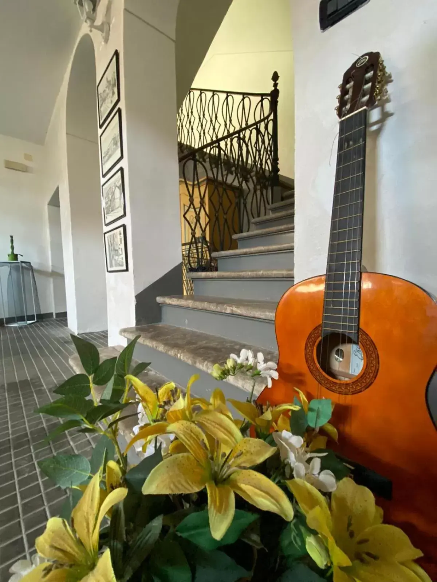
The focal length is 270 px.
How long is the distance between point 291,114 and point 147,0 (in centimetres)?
317

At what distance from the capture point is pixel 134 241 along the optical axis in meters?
1.62

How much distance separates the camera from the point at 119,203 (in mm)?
1691

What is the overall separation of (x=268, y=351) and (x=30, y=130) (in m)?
5.34

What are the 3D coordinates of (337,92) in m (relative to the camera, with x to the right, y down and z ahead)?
(0.35, -0.58, 0.79)

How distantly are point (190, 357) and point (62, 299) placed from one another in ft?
16.5

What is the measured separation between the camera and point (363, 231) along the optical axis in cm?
74

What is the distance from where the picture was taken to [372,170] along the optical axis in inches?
28.6

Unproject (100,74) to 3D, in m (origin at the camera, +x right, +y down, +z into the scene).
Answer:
(-0.83, -1.53, 1.91)

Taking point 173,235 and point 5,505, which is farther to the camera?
point 173,235

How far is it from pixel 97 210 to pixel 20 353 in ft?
6.17

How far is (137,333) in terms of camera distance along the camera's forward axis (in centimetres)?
147

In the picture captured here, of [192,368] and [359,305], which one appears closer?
[359,305]

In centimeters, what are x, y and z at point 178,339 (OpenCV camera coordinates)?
(-20, 24, 131)

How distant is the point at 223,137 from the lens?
2.57 m

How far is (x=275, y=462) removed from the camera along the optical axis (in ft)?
0.91

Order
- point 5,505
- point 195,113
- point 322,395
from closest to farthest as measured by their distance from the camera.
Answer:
point 322,395
point 5,505
point 195,113

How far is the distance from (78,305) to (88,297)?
16cm

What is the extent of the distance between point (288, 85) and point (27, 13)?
3.40 m

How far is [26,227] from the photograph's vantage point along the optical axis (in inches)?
188

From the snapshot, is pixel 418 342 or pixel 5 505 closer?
pixel 418 342

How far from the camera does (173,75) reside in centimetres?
174

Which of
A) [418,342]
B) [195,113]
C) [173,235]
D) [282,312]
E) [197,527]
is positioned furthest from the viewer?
[195,113]
